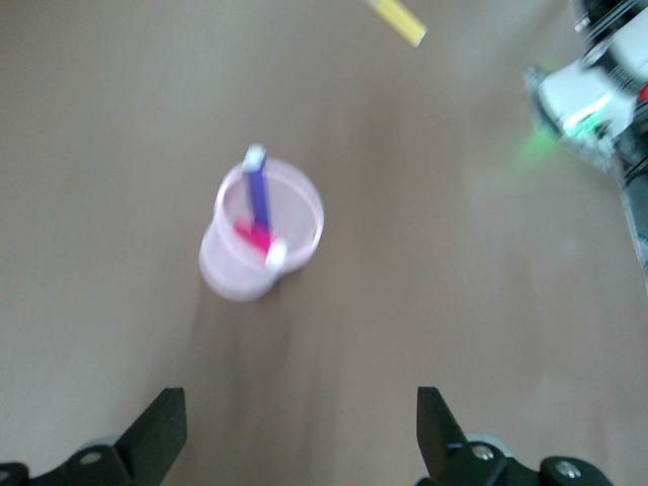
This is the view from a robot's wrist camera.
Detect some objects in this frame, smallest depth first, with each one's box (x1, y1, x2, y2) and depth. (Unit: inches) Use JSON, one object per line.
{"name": "blue marker", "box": [243, 144, 270, 232], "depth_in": 10.9}
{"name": "pink marker", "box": [234, 219, 287, 271], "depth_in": 12.5}
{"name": "pink plastic cup", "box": [199, 158, 324, 301], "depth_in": 13.0}

